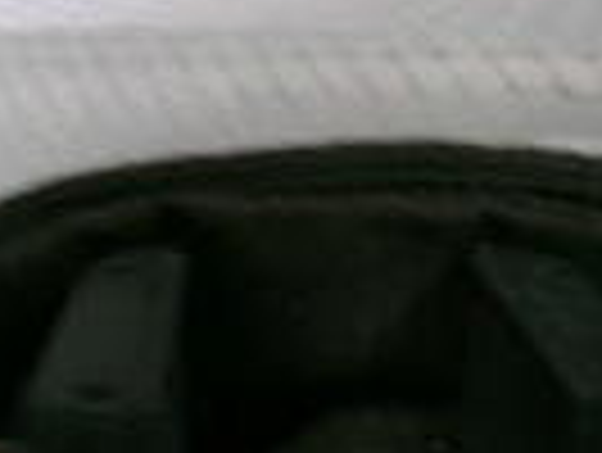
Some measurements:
### Estimate the camera's range to the point at (477,228). Roughly is fine. Tell me briefly.
Approximately 4in.

### How far is the point at (405,364) from the point at (518,355)? Roughly is fine. Tell me briefly.
I get 1in.

### So is the point at (518,355) further from the camera than 1.4in, would you say? Write 1 for yes and 0 for no.
1

### hey which is further back, the point at (79,450) or the point at (405,364)
Tell me briefly.
My answer is the point at (405,364).

### From the camera's point of view, is the point at (74,237) more than 7in away? Write 1 for yes and 0 for no.
0

### What's the distance from my viewpoint to the point at (255,296)? Roughly is fine. Tell me briefly.
About 4in from the camera.

### I'm checking: the point at (568,378) further than 6in from the camera? Write 1 for yes and 0 for no.
0

